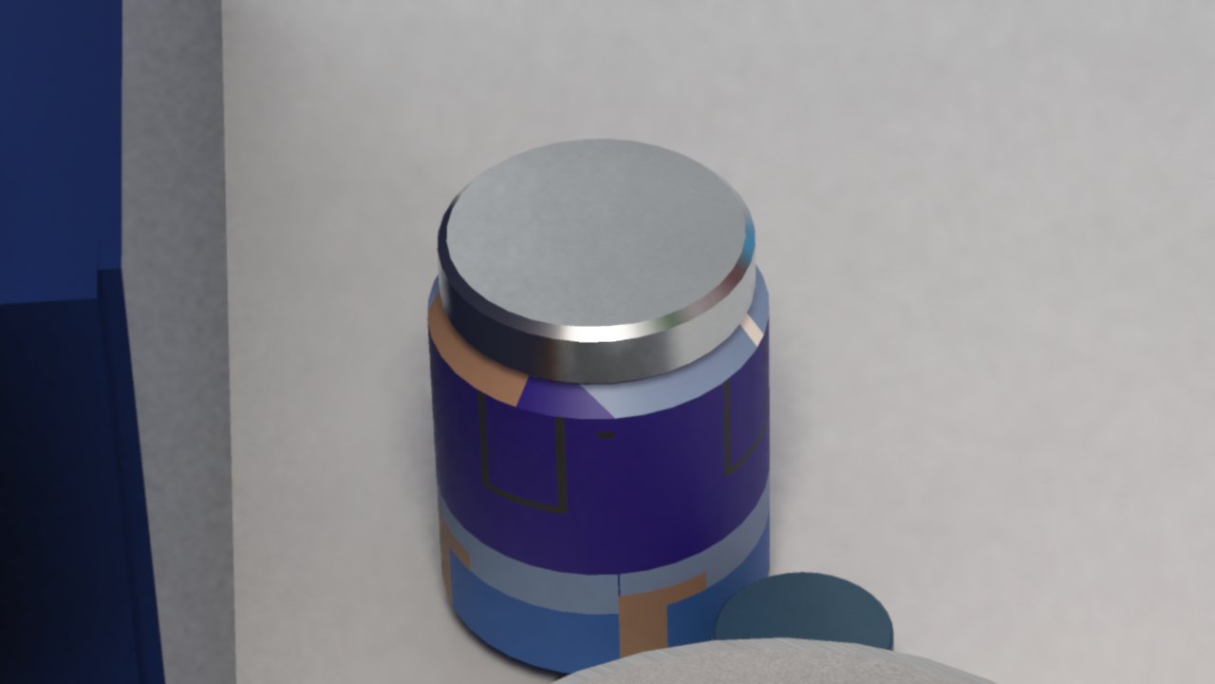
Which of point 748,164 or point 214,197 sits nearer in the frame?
point 214,197

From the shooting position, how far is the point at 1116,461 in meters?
1.153

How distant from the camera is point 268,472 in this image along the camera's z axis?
3.792 feet

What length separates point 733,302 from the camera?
41.49 inches

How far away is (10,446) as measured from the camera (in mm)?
760

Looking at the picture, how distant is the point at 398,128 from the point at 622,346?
0.722ft

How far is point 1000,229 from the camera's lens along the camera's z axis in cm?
121.5

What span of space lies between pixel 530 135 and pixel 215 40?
0.079 meters

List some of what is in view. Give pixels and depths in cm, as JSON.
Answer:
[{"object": "jar", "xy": [599, 402], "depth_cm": 105.0}]

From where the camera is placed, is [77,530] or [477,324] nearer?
[77,530]

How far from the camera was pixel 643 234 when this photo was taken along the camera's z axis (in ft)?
3.486

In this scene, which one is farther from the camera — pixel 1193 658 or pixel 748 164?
pixel 748 164

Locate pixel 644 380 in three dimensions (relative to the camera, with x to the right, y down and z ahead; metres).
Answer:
(0.007, 0.008, 1.051)

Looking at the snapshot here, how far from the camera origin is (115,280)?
75.1cm

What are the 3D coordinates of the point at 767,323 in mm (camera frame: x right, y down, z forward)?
(33, -4, 1072)

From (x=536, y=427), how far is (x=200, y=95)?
112mm

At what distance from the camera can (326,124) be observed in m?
1.251

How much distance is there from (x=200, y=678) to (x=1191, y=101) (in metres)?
0.402
